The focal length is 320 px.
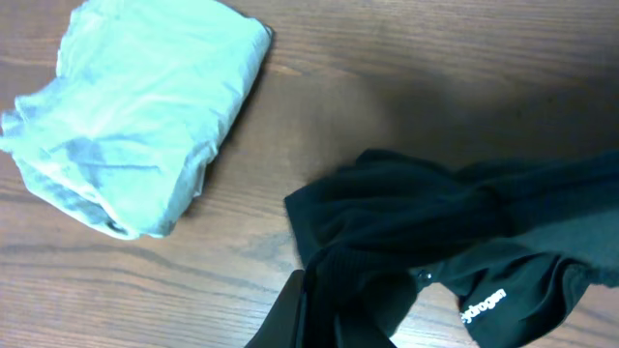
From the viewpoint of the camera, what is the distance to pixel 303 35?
0.407 meters

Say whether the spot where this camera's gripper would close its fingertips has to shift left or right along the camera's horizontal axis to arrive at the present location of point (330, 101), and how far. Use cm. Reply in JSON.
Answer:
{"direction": "right", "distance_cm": 2.3}

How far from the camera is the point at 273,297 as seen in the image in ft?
1.103

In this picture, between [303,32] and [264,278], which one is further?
[303,32]

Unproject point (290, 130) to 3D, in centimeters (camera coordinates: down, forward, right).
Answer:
(-5.3, 37.8, -2.6)

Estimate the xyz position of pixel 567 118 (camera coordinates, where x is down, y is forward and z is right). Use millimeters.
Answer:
(-63, 348, 286)

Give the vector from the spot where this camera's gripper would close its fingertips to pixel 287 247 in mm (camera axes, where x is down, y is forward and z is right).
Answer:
(47, 250, -26)

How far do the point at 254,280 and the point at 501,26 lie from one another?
42.1 centimetres

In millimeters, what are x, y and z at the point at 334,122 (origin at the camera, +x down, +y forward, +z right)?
(-62, 375, 26)

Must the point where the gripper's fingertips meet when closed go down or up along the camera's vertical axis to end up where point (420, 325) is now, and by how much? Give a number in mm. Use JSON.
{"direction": "down", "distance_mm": 119}

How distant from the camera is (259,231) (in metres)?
0.354

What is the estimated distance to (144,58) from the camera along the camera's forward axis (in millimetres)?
335

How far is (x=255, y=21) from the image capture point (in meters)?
0.362

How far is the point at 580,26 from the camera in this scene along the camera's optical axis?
0.371 meters

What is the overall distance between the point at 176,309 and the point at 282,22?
374 millimetres

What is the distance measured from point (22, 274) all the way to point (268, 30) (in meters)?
0.413

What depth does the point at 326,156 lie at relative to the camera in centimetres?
36.7

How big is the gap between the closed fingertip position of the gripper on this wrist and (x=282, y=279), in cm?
25.9

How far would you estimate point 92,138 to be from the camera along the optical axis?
0.310 m

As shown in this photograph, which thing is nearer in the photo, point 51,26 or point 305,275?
point 305,275

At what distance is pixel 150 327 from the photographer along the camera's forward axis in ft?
1.122

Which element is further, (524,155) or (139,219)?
(524,155)

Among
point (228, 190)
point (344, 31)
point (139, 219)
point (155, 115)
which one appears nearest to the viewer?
point (139, 219)

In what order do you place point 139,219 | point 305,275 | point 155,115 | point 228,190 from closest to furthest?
point 305,275, point 139,219, point 155,115, point 228,190

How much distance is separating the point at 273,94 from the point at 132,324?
31.0cm

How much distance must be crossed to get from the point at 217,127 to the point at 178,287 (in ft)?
0.606

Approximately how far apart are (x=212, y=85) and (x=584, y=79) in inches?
16.47
